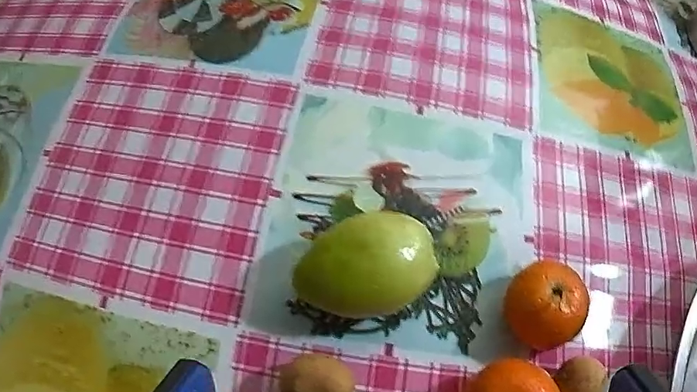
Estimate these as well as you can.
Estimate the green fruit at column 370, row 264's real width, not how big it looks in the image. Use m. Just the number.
0.04
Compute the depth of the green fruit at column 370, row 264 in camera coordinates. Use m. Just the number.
0.17
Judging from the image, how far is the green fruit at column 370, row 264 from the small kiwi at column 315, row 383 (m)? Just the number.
0.05
